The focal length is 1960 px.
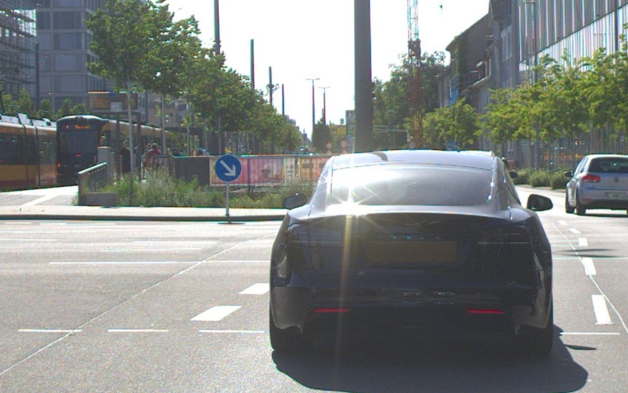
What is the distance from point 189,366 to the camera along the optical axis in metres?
13.3

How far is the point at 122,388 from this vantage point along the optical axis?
12.0m

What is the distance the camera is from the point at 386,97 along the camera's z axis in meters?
48.3

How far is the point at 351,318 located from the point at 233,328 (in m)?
3.54

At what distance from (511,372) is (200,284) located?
26.9ft

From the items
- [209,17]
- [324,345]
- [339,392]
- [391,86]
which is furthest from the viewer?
[209,17]

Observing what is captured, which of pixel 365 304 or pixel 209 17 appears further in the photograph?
pixel 209 17

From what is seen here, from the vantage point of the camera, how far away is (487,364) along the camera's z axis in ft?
44.3

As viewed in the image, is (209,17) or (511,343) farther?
(209,17)

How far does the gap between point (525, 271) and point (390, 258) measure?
0.88 metres

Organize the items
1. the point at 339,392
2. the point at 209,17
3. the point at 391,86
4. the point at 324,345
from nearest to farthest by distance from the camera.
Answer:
the point at 339,392, the point at 324,345, the point at 391,86, the point at 209,17

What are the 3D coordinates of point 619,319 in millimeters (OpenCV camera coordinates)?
(2638, 1059, 16853)

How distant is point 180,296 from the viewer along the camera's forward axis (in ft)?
63.1

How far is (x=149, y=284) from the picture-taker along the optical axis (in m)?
20.9

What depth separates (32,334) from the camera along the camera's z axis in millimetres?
15428

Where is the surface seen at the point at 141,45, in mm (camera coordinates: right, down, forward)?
(-4794, -4149, 54504)

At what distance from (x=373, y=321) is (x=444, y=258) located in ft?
2.01

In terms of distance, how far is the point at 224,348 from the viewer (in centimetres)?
1453

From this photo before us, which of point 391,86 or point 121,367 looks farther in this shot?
point 391,86

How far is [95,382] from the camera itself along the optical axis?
40.7 ft

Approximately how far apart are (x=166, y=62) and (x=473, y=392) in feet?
143

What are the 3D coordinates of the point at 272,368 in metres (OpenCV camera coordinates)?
(-0.28, 1.14, 13.16)

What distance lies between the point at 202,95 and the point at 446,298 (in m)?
62.0
